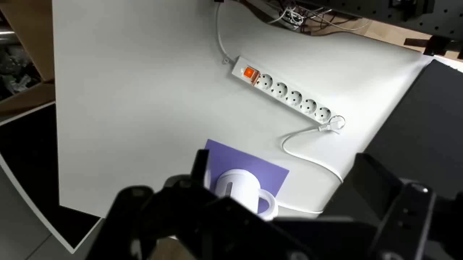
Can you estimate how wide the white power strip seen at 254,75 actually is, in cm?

approx. 5.0 cm

